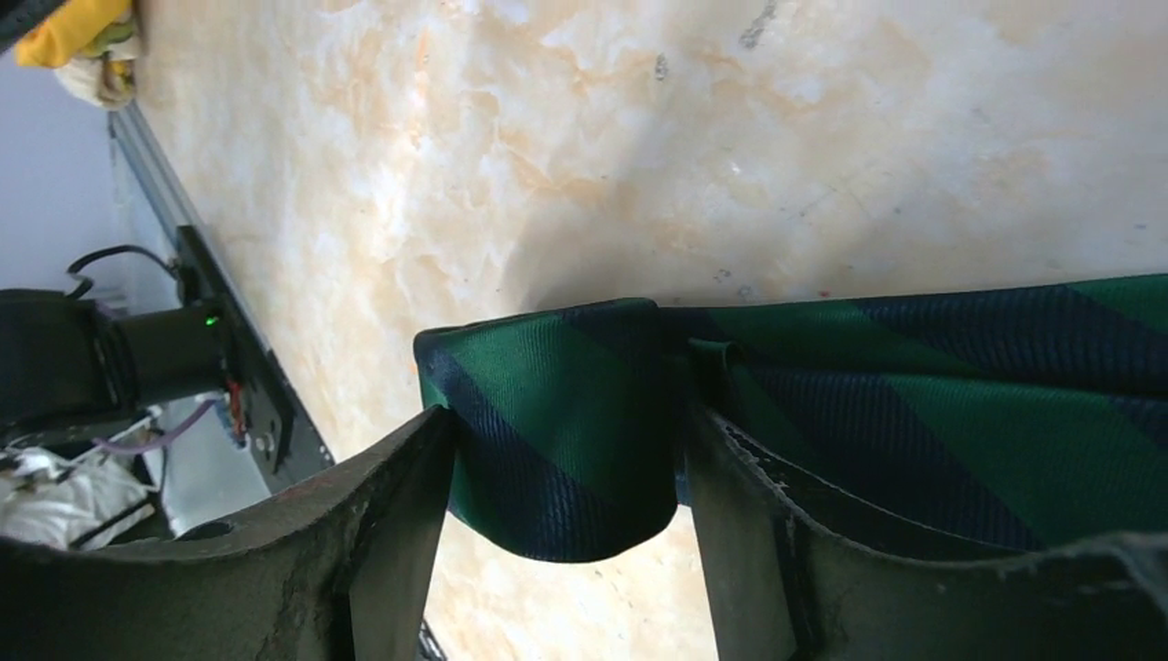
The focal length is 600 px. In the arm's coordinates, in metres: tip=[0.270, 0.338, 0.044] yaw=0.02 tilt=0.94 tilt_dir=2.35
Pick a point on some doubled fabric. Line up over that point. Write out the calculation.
Doubled fabric: pixel (971, 405)
Going straight down, the gripper lands at: (568, 416)
Offset right in the image: about 0.080 m
Offset up in the image: about 0.017 m
Image right, in the arm's axes = (cos(yaw), sin(yaw)) = (cos(0.02), sin(0.02)) = (1.000, 0.020)
Image up, in the arm's axes = (-sin(yaw), cos(yaw)) = (-0.020, 1.000)
Move = offset right * image right + offset up * image up = 0.080 * (1.000, 0.020) + 0.017 * (-0.020, 1.000) = (0.080, 0.019) m
New position = tip + move = (0.270, 0.338) + (0.080, 0.019) = (0.350, 0.357) m
Length of the move = sqrt(0.080^2 + 0.019^2) = 0.082 m
Lined up already (within 0.02 m)? 0.082 >= 0.02, so no
